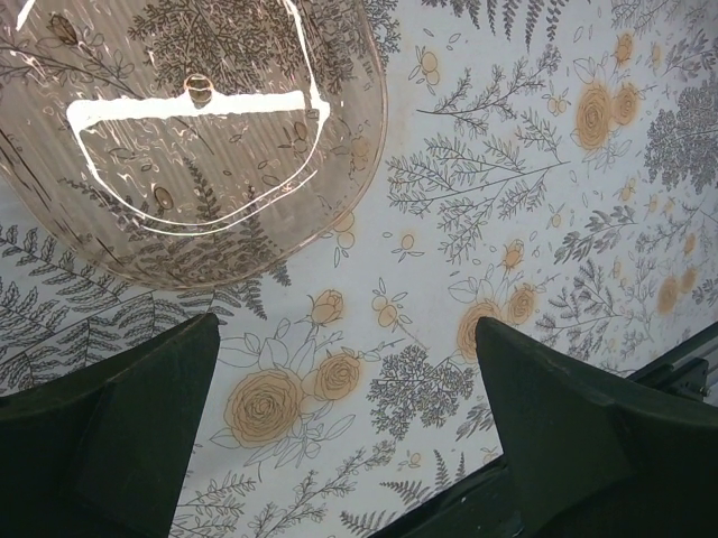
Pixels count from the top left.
Q1. Judging by depth only, is pixel (484, 462) nearer to the viewer than pixel (165, 518)? (Y/N)
A1. N

Q2. Does pixel (84, 291) lie farther from the camera than pixel (555, 379)? (Y/N)
A2. Y

Q3. Can you tell me which is farther away, pixel (661, 75) or pixel (49, 452)?
A3. Pixel (661, 75)

Q4. What is the depth value of pixel (597, 507) (cm)?
A4. 7.7 centimetres

Q5. Estimate the distance that separates pixel (661, 75) and pixel (597, 507). I need it in cm.
A5. 38.6 centimetres

Q6. Kindly provide the distance between pixel (165, 518) and pixel (484, 462). I need it in cm.
A6. 26.4 centimetres

